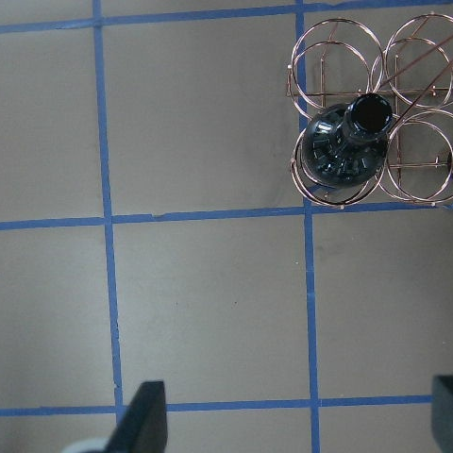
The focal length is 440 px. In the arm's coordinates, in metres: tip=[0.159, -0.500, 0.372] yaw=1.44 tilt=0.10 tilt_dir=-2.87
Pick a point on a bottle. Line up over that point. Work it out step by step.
Bottle: pixel (335, 160)
Where the gripper would land: (286, 273)
Error right in the picture: about 0.039 m
Error up in the picture: about 0.111 m
Picture right, in the arm's axes = (cos(yaw), sin(yaw)) = (cos(1.44), sin(1.44)) = (0.130, 0.991)
Picture up, in the arm's axes = (-sin(yaw), cos(yaw)) = (-0.991, 0.130)
Move = error right * picture right + error up * picture up = 0.039 * (0.130, 0.991) + 0.111 * (-0.991, 0.130) = (-0.105, 0.053) m
Target = tip + move = (0.159, -0.500) + (-0.105, 0.053) = (0.054, -0.447) m
Length of the move = sqrt((-0.105)^2 + 0.053^2) = 0.118 m
Lined up already (within 0.02 m)? 0.118 >= 0.02, so no
